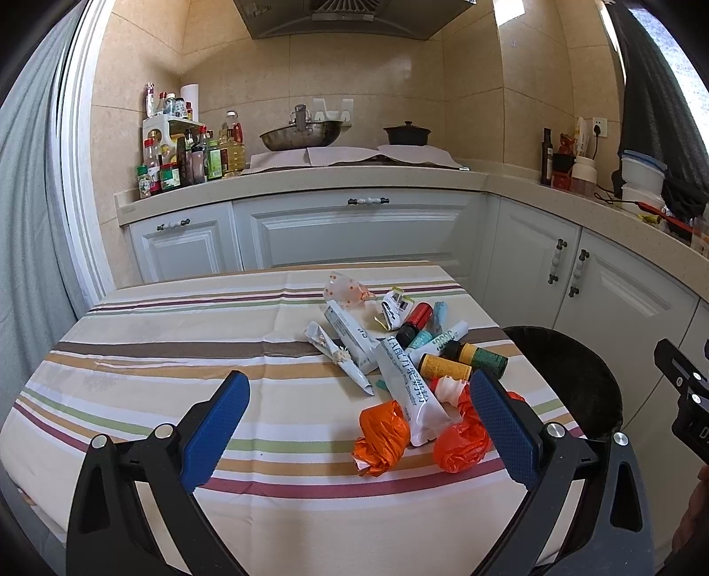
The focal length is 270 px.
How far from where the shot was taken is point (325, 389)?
0.248 metres

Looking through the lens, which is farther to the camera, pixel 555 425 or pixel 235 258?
pixel 235 258

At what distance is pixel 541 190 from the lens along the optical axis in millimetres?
529

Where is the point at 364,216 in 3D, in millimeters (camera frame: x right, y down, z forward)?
(18, -237, 768)

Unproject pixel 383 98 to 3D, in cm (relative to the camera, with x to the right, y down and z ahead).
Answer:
(12.0, -95.2, 104.0)

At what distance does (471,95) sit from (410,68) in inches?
14.40

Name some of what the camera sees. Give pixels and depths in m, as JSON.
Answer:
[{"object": "striped cloth", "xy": [275, 469], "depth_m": 0.170}]

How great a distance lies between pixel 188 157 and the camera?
2.140 ft

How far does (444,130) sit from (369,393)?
1.380m

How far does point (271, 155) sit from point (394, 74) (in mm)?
789

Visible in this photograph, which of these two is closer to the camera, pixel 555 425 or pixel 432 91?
pixel 555 425

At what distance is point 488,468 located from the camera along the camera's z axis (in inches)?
6.40

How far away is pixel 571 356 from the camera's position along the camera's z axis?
0.387 metres

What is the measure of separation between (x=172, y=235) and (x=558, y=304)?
3.604 ft

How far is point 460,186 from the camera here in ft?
2.464

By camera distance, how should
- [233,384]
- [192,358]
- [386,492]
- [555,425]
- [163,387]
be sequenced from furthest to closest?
[192,358] → [163,387] → [386,492] → [233,384] → [555,425]

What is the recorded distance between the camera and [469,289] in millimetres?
964

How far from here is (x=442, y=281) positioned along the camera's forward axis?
1.485 ft
